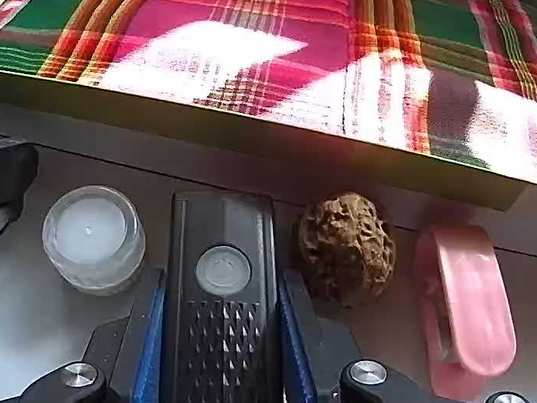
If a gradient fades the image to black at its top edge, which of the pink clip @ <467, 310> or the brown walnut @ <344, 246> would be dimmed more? The brown walnut.
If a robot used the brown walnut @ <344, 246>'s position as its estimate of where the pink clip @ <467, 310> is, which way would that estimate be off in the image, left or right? Left.
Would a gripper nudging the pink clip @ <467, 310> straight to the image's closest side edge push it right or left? Right.
